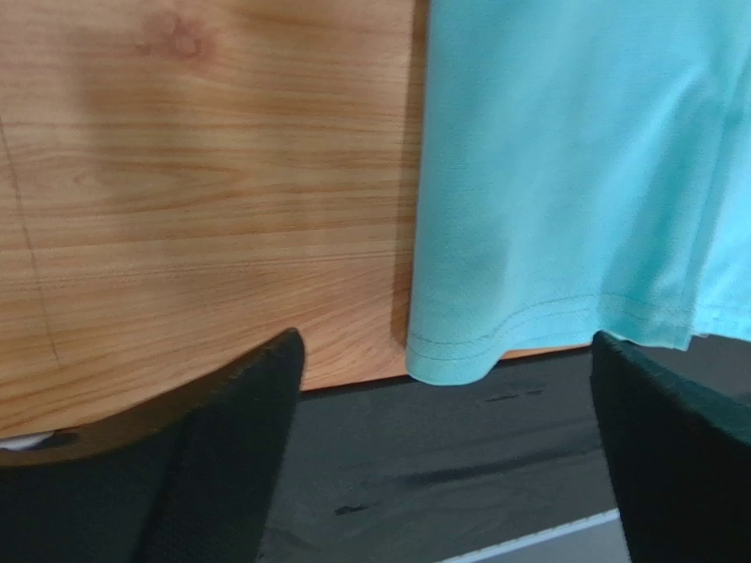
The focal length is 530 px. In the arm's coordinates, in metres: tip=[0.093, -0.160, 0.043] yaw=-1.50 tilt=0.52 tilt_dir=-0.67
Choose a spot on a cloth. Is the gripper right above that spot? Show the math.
Cloth: pixel (672, 114)
Going straight down, the gripper lands at: (406, 279)
Gap right in the picture ~ 0.099 m
Gap up in the picture ~ 0.049 m
Picture right, in the arm's axes = (cos(yaw), sin(yaw)) = (cos(-1.50), sin(-1.50)) = (0.071, -0.997)
Picture up, in the arm's axes = (-sin(yaw), cos(yaw)) = (0.997, 0.071)
Move = gap right * picture right + gap up * picture up = 0.099 * (0.071, -0.997) + 0.049 * (0.997, 0.071) = (0.056, -0.095) m
Goal = tip + move = (0.093, -0.160) + (0.056, -0.095) = (0.149, -0.255) m
Length of the move = sqrt(0.056**2 + (-0.095)**2) = 0.110 m
Lined up (within 0.02 m)? 0.110 >= 0.02, so no
